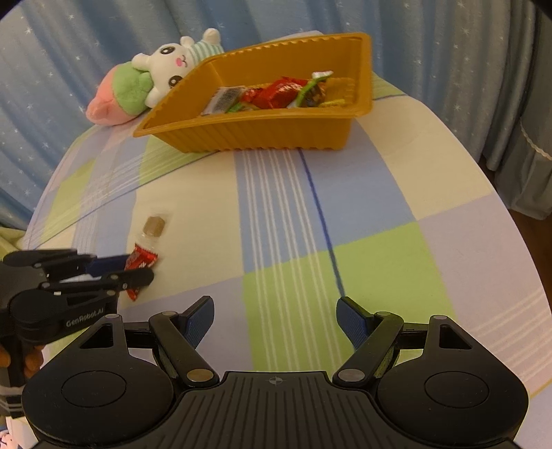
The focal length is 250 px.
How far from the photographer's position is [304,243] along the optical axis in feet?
0.69

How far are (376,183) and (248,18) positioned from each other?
24.96 inches

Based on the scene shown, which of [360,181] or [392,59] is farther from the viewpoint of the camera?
[392,59]

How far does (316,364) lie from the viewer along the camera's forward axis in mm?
159

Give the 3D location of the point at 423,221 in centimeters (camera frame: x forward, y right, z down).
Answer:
(18.6, 12.0, -1.4)

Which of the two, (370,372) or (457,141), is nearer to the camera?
(370,372)

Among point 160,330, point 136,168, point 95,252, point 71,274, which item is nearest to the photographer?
point 160,330

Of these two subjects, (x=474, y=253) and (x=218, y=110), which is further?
(x=218, y=110)

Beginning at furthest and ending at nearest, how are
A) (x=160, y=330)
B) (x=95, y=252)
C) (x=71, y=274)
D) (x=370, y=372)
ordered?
(x=95, y=252)
(x=71, y=274)
(x=160, y=330)
(x=370, y=372)

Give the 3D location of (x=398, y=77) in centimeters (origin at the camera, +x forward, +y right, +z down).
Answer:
(66.4, 41.2, -53.9)

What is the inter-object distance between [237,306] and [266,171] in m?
0.14

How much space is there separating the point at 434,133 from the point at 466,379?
267 millimetres

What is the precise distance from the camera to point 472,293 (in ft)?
0.48

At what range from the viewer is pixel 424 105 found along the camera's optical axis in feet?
0.83

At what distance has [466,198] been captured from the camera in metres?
0.18

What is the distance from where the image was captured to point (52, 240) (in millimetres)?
347

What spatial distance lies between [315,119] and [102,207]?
0.33m

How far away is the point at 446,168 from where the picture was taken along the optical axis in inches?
7.95

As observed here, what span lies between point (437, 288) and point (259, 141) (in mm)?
217

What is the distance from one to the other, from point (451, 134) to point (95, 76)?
2.860 feet

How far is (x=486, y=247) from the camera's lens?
157 mm

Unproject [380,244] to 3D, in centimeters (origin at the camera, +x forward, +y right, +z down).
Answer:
(18.9, 8.1, 0.4)

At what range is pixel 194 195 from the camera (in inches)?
10.85
